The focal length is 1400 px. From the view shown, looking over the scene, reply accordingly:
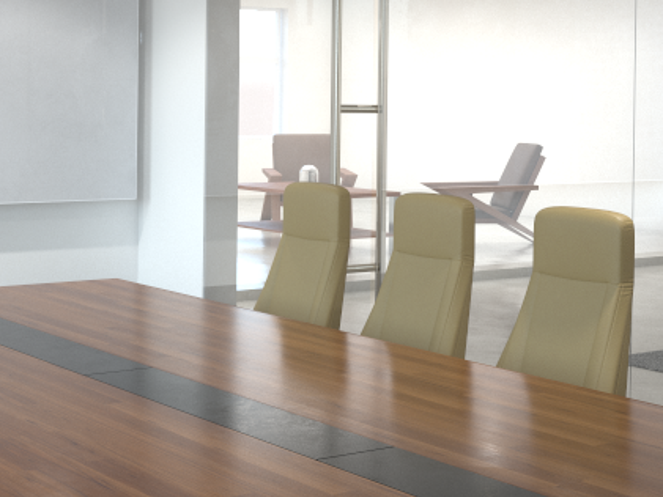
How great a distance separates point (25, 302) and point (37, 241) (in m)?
4.81

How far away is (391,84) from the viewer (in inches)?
344

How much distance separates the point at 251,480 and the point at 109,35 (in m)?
7.82

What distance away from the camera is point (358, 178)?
356 inches

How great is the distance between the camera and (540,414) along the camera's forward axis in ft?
13.7

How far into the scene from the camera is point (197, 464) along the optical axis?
3.50m

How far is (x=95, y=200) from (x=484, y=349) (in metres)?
3.83

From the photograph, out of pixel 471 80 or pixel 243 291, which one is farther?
pixel 243 291

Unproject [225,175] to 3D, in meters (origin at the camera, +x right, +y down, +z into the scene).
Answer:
(-0.77, -0.53, 10.21)

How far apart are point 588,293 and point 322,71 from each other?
4.34 metres

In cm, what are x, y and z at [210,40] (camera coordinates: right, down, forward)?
(-90, -155, 1028)

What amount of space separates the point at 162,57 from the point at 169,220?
4.24 feet

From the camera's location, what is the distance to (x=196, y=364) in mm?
4778

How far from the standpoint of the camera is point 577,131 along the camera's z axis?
7585mm

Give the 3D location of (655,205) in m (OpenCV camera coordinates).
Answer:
(1.62, -0.23, 7.22)

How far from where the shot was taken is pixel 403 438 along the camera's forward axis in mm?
3846

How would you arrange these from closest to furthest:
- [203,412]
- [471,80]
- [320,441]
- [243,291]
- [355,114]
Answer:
[320,441]
[203,412]
[471,80]
[355,114]
[243,291]

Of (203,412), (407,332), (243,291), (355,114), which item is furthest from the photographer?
(243,291)

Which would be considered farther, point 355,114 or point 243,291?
point 243,291

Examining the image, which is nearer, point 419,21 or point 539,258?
point 539,258

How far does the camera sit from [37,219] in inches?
422

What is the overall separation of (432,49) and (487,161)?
31.6 inches

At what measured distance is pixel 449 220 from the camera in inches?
229
